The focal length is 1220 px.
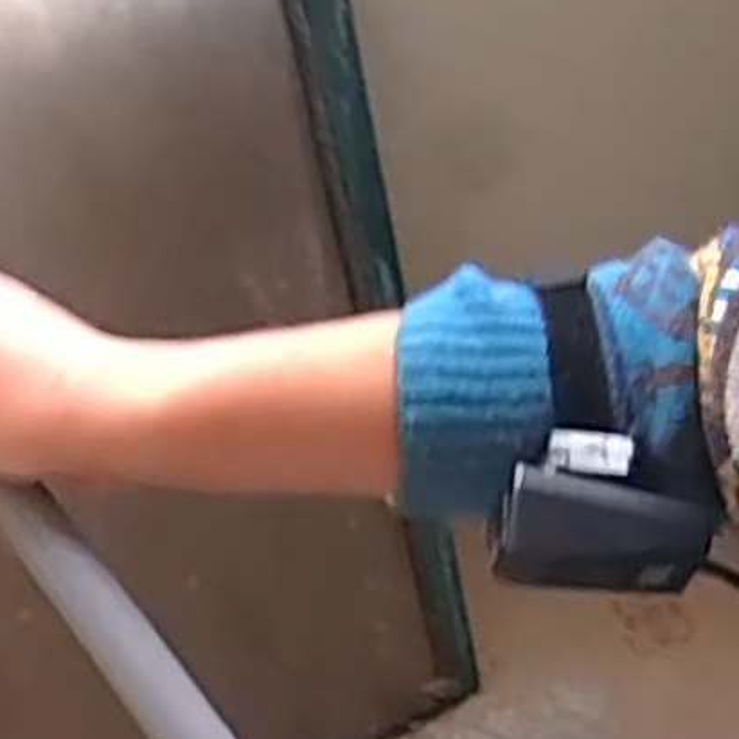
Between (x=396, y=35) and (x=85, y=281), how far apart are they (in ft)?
1.004

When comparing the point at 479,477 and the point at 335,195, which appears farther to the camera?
the point at 335,195

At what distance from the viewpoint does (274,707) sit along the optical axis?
4.670 feet

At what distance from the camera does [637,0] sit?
1.000 metres

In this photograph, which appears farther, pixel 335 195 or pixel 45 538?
pixel 335 195

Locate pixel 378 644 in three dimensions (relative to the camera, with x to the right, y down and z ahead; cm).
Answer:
(1.5, 30.5, 145.3)

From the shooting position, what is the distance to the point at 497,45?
0.998 m

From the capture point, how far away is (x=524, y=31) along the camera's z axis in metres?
0.996

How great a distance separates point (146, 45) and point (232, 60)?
62 mm

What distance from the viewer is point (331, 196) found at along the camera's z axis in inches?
37.58

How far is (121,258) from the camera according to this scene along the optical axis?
3.009 ft

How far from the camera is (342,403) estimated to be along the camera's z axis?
0.425 m

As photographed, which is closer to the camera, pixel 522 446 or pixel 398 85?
pixel 522 446

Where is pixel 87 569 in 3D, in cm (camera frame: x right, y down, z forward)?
(-8.7, 6.0, 40.9)

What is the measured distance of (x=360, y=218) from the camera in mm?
985

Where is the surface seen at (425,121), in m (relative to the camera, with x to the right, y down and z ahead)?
(0.047, -0.213, 1.033)

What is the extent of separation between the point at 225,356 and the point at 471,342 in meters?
0.083

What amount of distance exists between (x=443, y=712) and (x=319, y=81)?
829 millimetres

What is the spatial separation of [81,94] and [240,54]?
0.359ft

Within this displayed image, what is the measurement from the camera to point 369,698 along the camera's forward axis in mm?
1448

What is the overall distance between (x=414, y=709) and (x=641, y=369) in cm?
110.7
